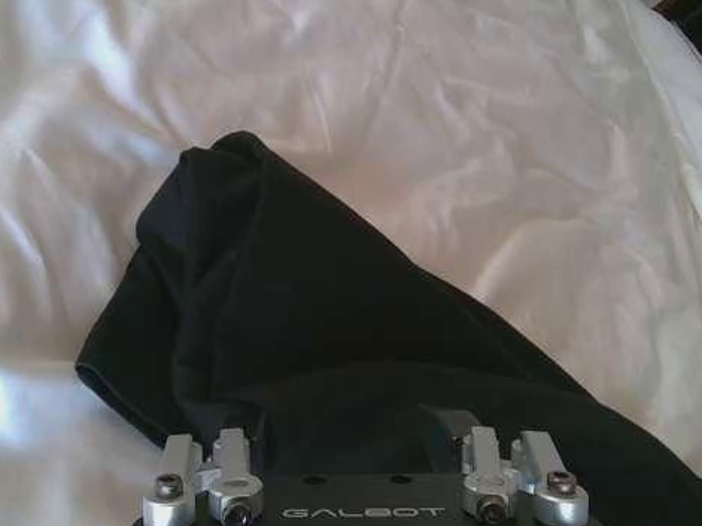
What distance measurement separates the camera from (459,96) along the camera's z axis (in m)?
0.553

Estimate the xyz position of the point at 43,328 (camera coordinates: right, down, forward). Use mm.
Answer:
(-112, 24, 207)

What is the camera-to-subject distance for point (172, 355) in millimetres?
232

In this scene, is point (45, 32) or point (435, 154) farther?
point (435, 154)

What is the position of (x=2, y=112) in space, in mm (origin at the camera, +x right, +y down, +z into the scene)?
(-146, -63, 238)

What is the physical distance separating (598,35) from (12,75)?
107.3cm

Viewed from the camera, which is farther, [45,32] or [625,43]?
[625,43]

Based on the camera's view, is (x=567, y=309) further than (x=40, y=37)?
Yes

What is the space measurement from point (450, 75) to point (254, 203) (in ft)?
1.163

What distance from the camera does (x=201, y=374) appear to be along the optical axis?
232mm

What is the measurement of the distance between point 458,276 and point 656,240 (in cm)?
43.9

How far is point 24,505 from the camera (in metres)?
0.173

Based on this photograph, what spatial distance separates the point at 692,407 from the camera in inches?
22.13

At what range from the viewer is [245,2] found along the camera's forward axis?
1.291 ft

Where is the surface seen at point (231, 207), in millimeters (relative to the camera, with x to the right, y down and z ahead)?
(-55, -25, 267)

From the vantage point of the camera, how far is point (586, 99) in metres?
0.846

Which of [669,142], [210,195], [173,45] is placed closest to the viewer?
[210,195]

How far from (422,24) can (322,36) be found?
0.179 m

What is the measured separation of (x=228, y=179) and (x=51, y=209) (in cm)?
7.8

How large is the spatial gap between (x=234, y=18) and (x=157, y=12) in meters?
0.062

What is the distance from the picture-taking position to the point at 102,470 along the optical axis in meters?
0.195

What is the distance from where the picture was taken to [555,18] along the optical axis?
95.8 cm

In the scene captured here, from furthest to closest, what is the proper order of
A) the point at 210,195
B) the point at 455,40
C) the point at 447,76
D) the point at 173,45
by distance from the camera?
the point at 455,40, the point at 447,76, the point at 173,45, the point at 210,195
